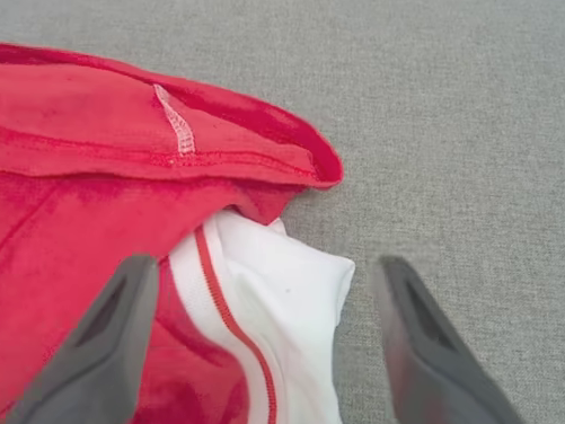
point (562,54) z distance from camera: 34.2 cm
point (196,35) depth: 33.0 cm
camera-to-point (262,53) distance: 32.1 cm
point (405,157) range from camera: 28.4 cm
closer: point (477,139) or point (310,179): Point (310,179)
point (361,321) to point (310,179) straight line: 6.2 cm
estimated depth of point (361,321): 23.6 cm
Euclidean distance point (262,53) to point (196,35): 4.3 cm
